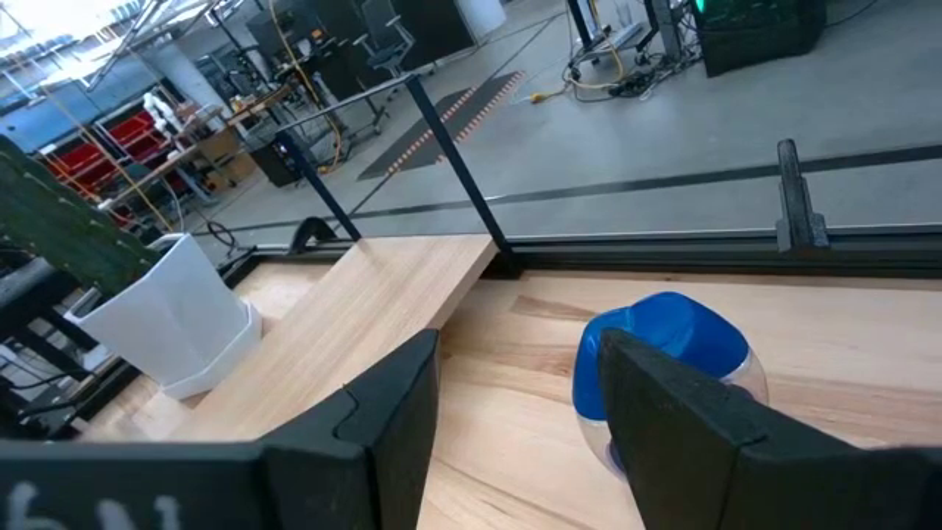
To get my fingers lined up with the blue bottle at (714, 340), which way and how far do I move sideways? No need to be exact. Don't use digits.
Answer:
right seven centimetres
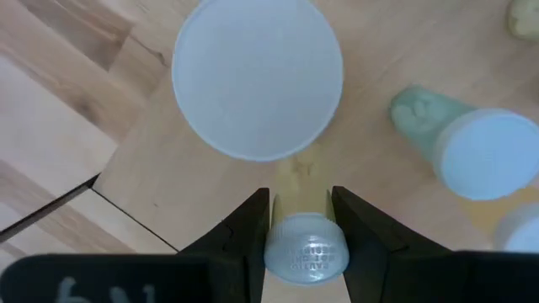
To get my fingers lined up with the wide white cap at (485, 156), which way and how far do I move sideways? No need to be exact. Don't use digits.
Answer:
right five centimetres
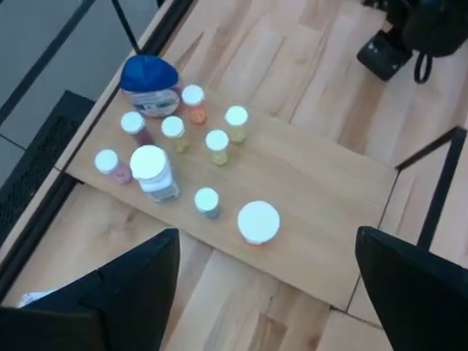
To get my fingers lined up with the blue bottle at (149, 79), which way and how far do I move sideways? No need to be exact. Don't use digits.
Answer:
left eleven centimetres
